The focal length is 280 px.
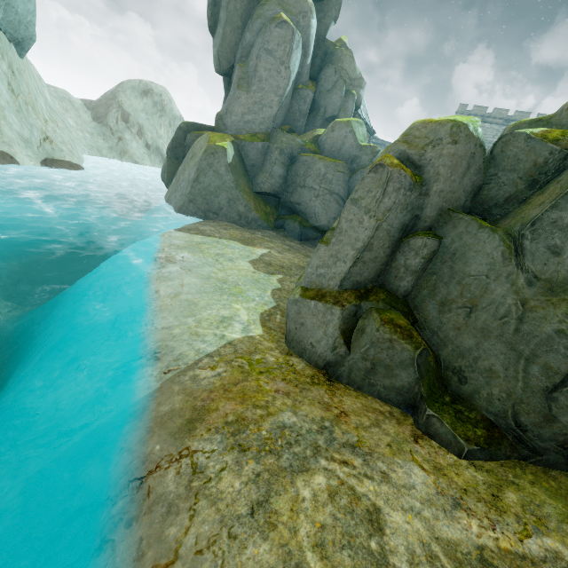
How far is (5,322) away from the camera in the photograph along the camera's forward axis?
39.7 feet

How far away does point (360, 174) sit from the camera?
65.5ft

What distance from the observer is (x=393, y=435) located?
15.7 feet

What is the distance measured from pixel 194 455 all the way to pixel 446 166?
6.78 m

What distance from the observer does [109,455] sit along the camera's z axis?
4465 millimetres

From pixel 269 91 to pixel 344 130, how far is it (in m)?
6.42

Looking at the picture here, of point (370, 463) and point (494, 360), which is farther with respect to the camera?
point (494, 360)

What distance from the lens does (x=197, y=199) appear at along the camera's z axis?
1969cm

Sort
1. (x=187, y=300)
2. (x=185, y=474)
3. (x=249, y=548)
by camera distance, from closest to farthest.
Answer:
(x=249, y=548)
(x=185, y=474)
(x=187, y=300)

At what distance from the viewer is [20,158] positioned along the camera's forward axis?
21000mm

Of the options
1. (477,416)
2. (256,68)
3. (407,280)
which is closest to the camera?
(477,416)

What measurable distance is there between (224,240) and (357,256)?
1085 cm

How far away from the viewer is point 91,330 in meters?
7.60

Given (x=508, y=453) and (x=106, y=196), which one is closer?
(x=508, y=453)

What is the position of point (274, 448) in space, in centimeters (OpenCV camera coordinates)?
(-14, 240, 414)

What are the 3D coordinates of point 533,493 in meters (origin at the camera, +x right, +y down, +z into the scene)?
(3.58, 3.01, 4.07)

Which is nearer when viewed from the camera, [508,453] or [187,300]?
[508,453]

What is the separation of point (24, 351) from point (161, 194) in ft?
137

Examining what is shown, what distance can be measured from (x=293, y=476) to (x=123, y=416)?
3257 mm

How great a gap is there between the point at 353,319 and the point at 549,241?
3569 millimetres

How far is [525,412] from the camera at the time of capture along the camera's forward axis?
4.50m

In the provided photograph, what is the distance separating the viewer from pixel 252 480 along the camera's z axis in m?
3.71

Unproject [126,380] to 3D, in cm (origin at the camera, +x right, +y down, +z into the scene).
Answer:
(-324, 198, 585)
